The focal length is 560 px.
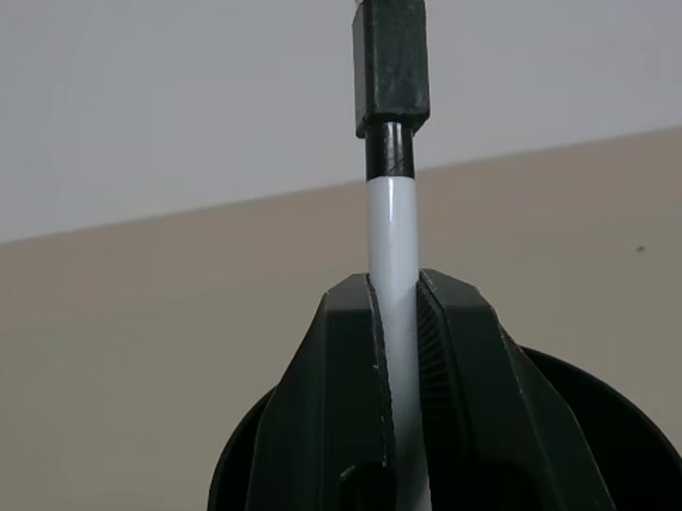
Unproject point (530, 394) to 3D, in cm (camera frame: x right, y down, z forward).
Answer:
(2.2, 1.6, 6.3)

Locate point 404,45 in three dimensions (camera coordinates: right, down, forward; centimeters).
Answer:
(1.2, -3.9, 10.3)

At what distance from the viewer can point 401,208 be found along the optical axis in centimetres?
9.6

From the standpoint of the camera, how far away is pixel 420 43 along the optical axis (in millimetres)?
104

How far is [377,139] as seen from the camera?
99 mm

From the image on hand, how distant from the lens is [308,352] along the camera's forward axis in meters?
0.070

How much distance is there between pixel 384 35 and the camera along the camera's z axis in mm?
102

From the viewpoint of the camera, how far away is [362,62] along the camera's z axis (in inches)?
4.06

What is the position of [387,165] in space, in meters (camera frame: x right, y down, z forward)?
(0.008, -0.016, 0.098)

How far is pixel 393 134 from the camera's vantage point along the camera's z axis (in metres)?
0.099

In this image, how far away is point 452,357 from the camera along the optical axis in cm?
6.7

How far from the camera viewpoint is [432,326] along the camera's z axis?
0.249ft
